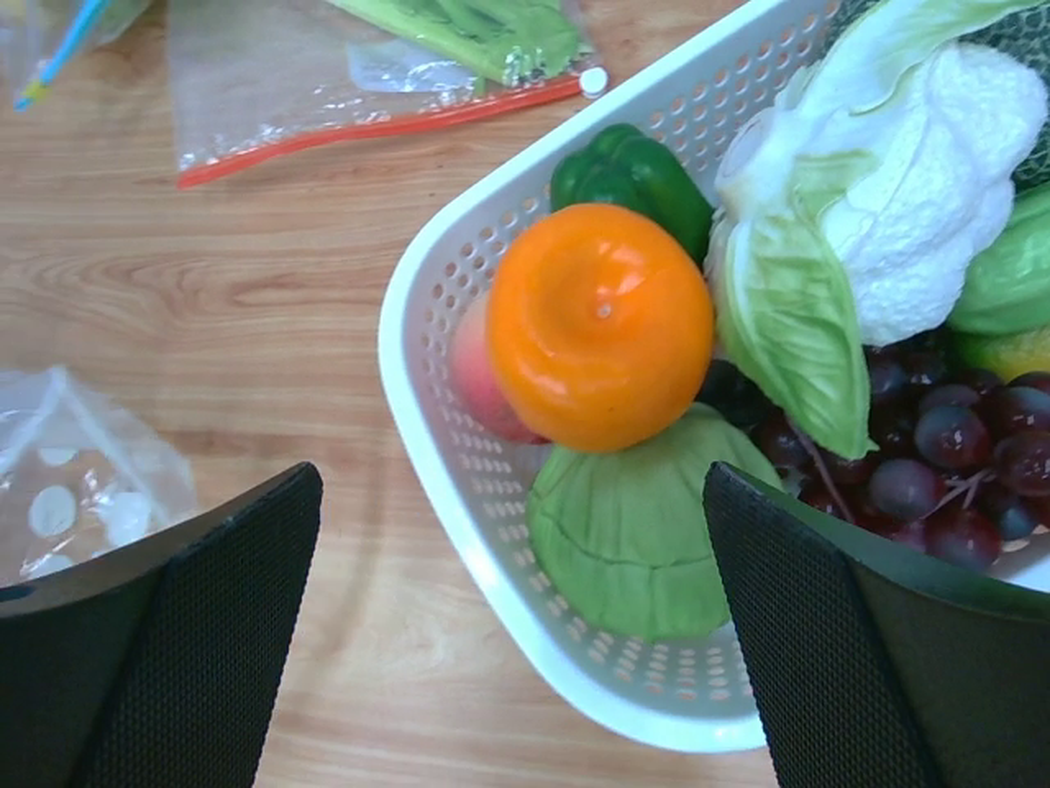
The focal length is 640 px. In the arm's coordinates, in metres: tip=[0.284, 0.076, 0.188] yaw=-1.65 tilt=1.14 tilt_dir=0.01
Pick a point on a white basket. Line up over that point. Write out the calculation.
White basket: pixel (676, 696)
Spot straight below the gripper: (563, 510)
Error right in the picture ≈ 0.036 m
Error up in the picture ≈ -0.064 m
Picture right, in the arm's axes = (cos(yaw), sin(yaw)) = (cos(-1.65), sin(-1.65)) = (-0.079, -0.997)
Picture up, in the arm's axes = (-sin(yaw), cos(yaw)) = (0.997, -0.079)
Move = error right × picture right + error up × picture up = 0.036 × (-0.079, -0.997) + (-0.064) × (0.997, -0.079) = (-0.067, -0.031) m
Goal = tip + move = (0.284, 0.076) + (-0.067, -0.031) = (0.217, 0.045) m
Distance to move = √((-0.067)² + (-0.031)²) = 0.074 m
Lined up already (within 0.02 m)? 0.074 ≥ 0.02, so no
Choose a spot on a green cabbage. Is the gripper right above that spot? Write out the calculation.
Green cabbage: pixel (617, 524)
Spot straight below the gripper: (563, 510)
Error right in the picture ≈ 0.019 m
Error up in the picture ≈ -0.005 m
Picture right, in the arm's axes = (cos(yaw), sin(yaw)) = (cos(-1.65), sin(-1.65)) = (-0.079, -0.997)
Picture up, in the arm's axes = (-sin(yaw), cos(yaw)) = (0.997, -0.079)
Move = error right × picture right + error up × picture up = 0.019 × (-0.079, -0.997) + (-0.005) × (0.997, -0.079) = (-0.006, -0.019) m
Goal = tip + move = (0.284, 0.076) + (-0.006, -0.019) = (0.278, 0.057) m
Distance to move = √((-0.006)² + (-0.019)²) = 0.01992 m
Lined up (within 0.02 m)? 0.01992 < 0.02, so yes
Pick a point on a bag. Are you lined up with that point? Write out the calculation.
Bag: pixel (274, 77)
Spot straight below the gripper: (563, 510)
Error right in the picture ≈ -0.182 m
Error up in the picture ≈ 0.273 m
Picture right, in the arm's axes = (cos(yaw), sin(yaw)) = (cos(-1.65), sin(-1.65)) = (-0.079, -0.997)
Picture up, in the arm's axes = (-sin(yaw), cos(yaw)) = (0.997, -0.079)
Move = error right × picture right + error up × picture up = -0.182 × (-0.079, -0.997) + 0.273 × (0.997, -0.079) = (0.287, 0.160) m
Goal = tip + move = (0.284, 0.076) + (0.287, 0.160) = (0.571, 0.236) m
Distance to move = √(0.287² + 0.160²) = 0.329 m
Lined up (within 0.02 m)? 0.329 ≥ 0.02, so no
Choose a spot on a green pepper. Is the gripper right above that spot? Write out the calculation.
Green pepper: pixel (629, 171)
Spot straight below the gripper: (563, 510)
Error right in the picture ≈ 0.031 m
Error up in the picture ≈ 0.130 m
Picture right, in the arm's axes = (cos(yaw), sin(yaw)) = (cos(-1.65), sin(-1.65)) = (-0.079, -0.997)
Picture up, in the arm's axes = (-sin(yaw), cos(yaw)) = (0.997, -0.079)
Move = error right × picture right + error up × picture up = 0.031 × (-0.079, -0.997) + 0.130 × (0.997, -0.079) = (0.127, -0.041) m
Goal = tip + move = (0.284, 0.076) + (0.127, -0.041) = (0.411, 0.035) m
Distance to move = √(0.127² + (-0.041)²) = 0.133 m
Lined up (within 0.02 m)? 0.133 ≥ 0.02, so no
